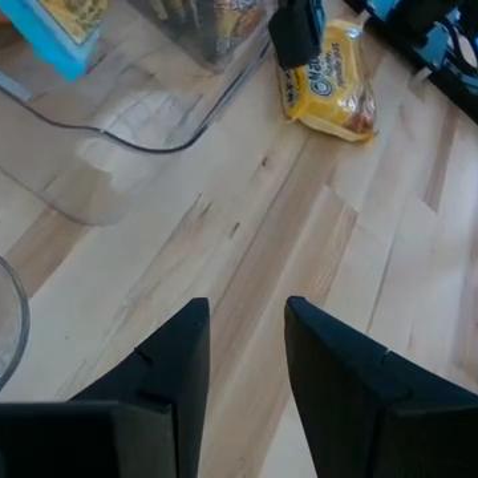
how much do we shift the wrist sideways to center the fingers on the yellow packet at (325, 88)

9.8 cm right

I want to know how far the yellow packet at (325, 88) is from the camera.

39.4 cm

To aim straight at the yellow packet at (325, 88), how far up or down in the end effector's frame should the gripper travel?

5.5 cm up

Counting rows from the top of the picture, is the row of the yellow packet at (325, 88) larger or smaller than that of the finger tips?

smaller

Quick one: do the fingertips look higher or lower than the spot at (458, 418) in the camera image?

higher

